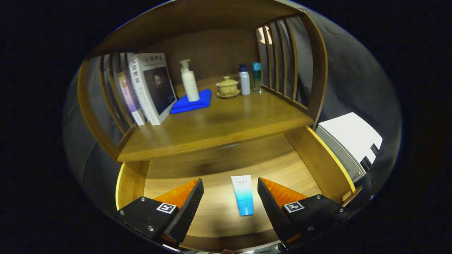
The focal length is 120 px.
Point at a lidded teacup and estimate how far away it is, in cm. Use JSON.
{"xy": [227, 86], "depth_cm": 35.4}
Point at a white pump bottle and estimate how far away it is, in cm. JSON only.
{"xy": [188, 81], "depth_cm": 33.5}
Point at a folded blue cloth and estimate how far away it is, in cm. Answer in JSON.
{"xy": [192, 104], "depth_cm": 35.3}
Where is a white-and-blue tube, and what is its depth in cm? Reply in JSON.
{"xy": [243, 195], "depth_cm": 21.5}
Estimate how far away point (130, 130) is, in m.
0.280
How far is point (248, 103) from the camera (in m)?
0.350
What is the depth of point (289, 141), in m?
0.321
